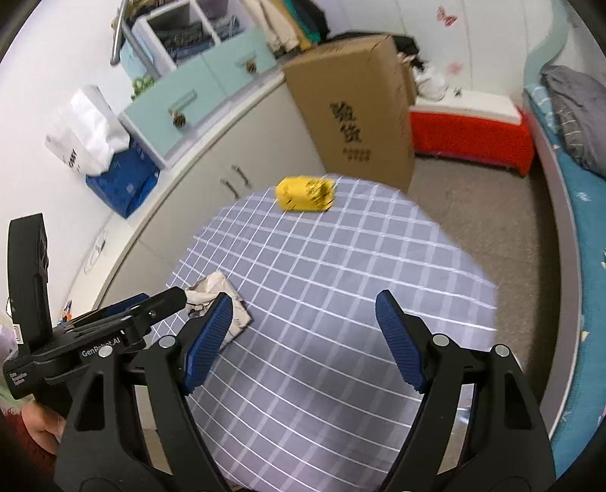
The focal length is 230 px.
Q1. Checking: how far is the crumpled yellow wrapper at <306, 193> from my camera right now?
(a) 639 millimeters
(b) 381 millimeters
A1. b

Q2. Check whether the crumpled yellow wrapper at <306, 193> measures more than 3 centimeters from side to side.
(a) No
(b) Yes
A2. b

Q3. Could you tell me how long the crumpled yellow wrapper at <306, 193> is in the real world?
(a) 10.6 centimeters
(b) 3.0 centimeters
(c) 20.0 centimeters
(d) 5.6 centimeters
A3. a

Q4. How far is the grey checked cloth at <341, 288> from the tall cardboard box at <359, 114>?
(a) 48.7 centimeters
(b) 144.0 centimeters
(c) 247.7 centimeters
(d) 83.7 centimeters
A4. d

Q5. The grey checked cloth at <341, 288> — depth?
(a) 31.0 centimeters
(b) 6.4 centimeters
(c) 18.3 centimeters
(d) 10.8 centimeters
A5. a

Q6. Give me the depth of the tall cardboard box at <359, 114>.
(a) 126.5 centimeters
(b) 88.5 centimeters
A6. b

